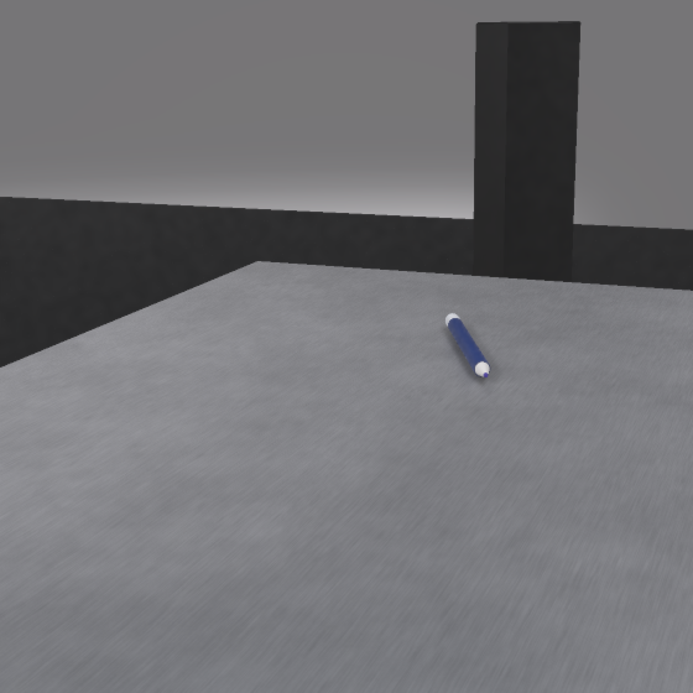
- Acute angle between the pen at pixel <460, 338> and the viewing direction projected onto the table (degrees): 3
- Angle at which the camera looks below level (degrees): 16
